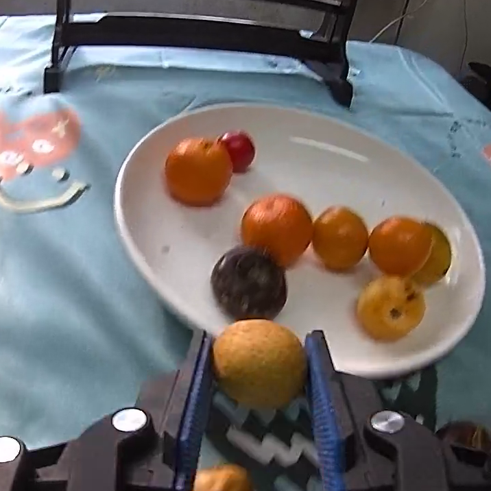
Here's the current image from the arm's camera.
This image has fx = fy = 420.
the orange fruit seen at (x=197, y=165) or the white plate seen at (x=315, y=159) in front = the orange fruit
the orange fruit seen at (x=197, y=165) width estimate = 4.6 centimetres
